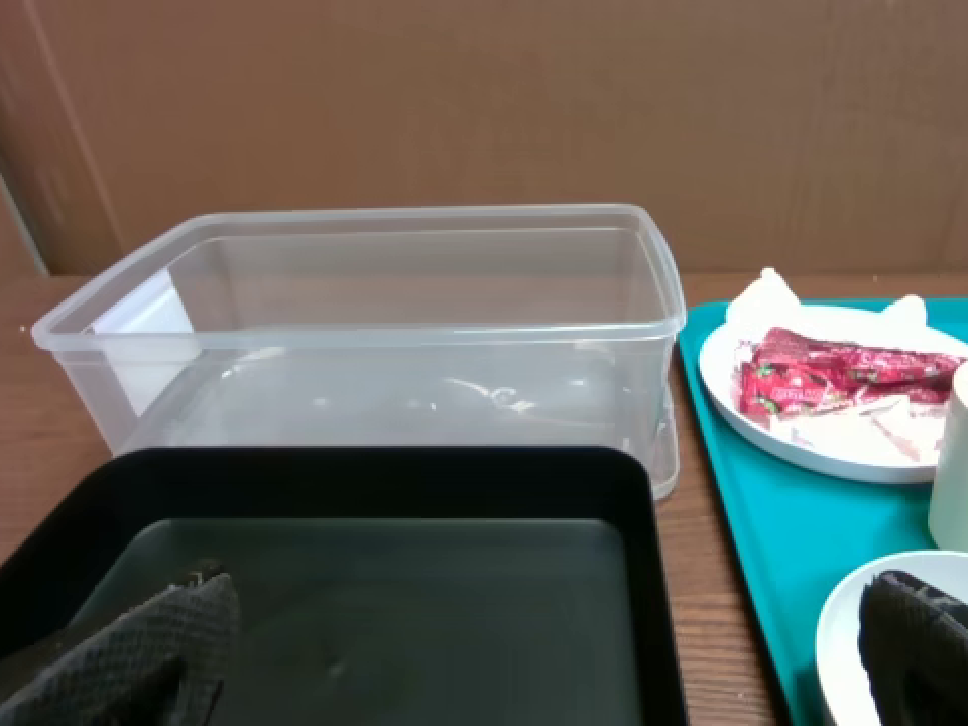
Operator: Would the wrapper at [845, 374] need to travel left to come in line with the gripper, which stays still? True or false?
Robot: true
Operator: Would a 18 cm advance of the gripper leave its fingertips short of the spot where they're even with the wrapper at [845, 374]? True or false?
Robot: true
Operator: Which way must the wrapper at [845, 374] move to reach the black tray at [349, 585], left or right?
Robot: left
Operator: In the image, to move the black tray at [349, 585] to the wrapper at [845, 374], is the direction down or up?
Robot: up
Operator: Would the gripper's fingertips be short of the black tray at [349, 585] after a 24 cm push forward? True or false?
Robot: false
